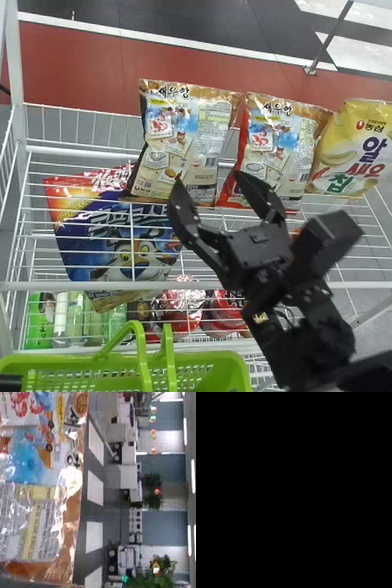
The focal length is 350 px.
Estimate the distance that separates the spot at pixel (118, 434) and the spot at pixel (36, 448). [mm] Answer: 7248
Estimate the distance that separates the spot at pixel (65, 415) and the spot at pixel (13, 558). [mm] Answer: 119
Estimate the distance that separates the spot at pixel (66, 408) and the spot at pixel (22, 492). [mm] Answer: 79
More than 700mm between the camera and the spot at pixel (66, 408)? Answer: no
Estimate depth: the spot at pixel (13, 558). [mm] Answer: 265
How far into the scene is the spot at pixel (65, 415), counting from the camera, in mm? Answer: 279
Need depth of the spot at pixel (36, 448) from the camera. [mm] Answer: 260
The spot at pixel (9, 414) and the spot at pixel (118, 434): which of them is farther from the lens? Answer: spot at pixel (118, 434)
